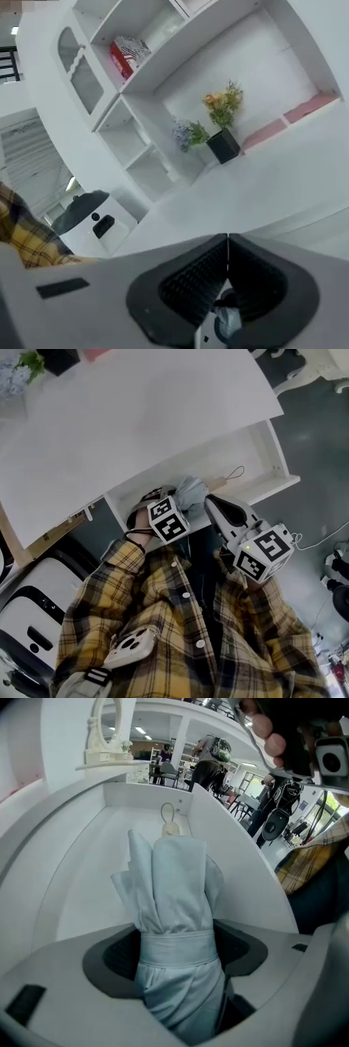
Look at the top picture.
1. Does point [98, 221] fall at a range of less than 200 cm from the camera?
Yes
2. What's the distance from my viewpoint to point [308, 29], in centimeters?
I'd estimate 22.3 cm.
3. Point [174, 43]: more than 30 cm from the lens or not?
Yes
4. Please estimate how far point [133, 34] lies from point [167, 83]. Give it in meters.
Roughly 0.331 m.
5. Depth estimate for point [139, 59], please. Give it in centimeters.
Its depth is about 62.6 cm.
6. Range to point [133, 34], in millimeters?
It's 674 mm away.
